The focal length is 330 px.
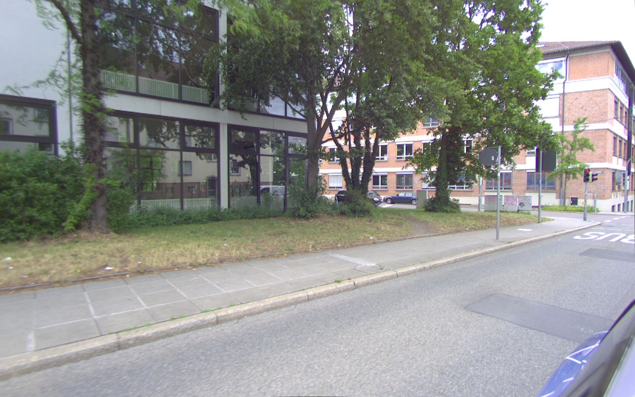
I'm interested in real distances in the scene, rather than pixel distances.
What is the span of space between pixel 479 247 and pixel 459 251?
1.08 metres

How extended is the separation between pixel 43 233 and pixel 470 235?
11778 millimetres

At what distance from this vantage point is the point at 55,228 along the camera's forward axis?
6830 millimetres

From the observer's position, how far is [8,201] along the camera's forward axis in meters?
6.09

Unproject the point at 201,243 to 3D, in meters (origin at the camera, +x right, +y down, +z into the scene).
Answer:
(-2.39, 1.01, 7.02)

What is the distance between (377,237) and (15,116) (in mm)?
12274

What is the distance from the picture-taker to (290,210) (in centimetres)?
1308

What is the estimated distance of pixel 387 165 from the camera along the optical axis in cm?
4214

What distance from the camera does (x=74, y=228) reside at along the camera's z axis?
7052mm

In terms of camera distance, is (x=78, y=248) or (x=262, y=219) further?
(x=262, y=219)

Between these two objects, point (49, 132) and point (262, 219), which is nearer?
point (49, 132)

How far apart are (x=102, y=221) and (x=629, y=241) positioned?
16.2m

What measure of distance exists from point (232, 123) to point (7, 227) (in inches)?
309

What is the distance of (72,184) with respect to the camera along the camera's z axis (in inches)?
272

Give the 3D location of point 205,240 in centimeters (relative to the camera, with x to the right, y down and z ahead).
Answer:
(-243, 98, 743)

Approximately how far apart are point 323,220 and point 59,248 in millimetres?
7557

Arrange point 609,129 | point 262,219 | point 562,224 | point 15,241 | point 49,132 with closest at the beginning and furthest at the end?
point 15,241
point 49,132
point 262,219
point 562,224
point 609,129

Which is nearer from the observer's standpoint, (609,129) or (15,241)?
(15,241)

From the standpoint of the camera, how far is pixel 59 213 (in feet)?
22.2

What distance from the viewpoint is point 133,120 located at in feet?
34.9

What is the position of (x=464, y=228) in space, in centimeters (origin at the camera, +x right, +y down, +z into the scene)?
(587, 125, 1275)

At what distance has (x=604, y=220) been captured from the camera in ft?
65.3

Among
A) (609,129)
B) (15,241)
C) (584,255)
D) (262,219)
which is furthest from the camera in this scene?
(609,129)
